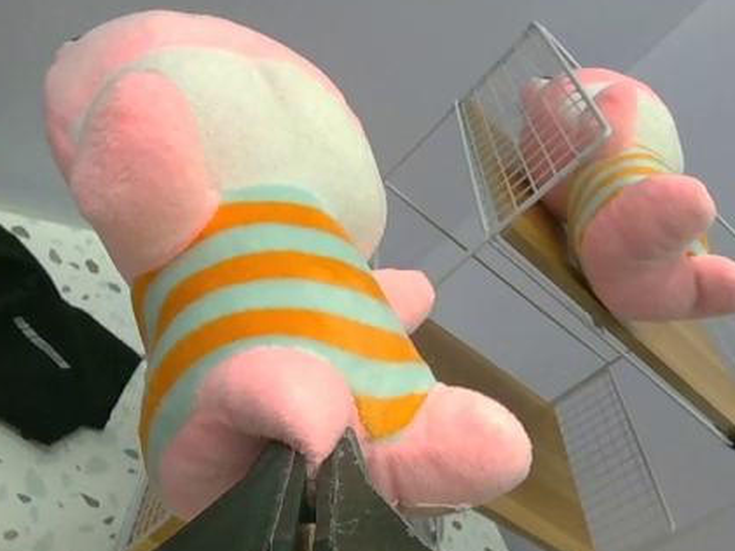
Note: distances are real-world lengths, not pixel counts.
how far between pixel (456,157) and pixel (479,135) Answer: 54.8cm
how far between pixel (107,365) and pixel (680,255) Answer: 51.0cm
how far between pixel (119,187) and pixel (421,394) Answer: 8.1cm
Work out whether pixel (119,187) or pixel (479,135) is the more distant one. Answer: Pixel (479,135)
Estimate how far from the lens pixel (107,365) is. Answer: 64.0cm
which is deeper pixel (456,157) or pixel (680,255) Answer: Pixel (456,157)
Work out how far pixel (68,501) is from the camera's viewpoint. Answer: 53.9cm
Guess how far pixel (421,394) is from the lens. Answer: 15.1cm
